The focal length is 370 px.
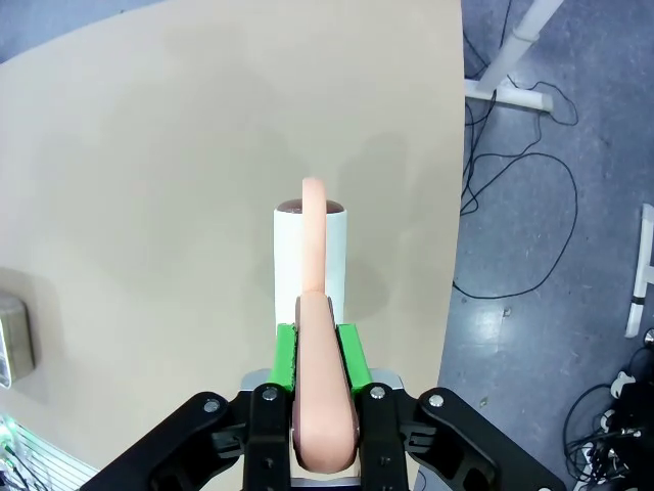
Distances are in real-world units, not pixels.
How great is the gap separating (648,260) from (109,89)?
1.63 meters

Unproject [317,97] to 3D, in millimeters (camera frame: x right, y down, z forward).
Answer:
(-9, -134, 302)

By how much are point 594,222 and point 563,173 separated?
21.2 cm

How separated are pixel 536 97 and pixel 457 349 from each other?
35.61 inches

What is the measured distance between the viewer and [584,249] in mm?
1089

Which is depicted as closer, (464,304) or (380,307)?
(380,307)

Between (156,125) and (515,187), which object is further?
(515,187)

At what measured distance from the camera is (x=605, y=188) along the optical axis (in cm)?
105.6

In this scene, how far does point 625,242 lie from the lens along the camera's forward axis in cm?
105.8

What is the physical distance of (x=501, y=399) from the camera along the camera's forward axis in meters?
1.18

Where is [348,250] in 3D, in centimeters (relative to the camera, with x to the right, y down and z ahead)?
(1.7, -0.3, 30.8)

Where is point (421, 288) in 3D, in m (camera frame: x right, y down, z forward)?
(0.078, 0.030, 0.302)

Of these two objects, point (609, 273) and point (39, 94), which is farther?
point (609, 273)

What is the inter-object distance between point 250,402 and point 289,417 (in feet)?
0.04

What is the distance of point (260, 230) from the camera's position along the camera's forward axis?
0.32m

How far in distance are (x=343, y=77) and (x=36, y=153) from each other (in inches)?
15.61

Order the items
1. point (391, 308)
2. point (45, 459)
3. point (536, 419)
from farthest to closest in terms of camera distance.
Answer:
point (536, 419) → point (45, 459) → point (391, 308)

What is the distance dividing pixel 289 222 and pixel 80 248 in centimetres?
30.4

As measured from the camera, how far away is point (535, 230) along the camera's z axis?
111.4 cm

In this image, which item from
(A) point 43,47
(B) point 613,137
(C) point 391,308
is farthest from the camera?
(B) point 613,137

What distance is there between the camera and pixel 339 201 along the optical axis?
307mm

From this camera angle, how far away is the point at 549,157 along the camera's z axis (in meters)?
1.08

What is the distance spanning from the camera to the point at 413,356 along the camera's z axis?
12.12 inches
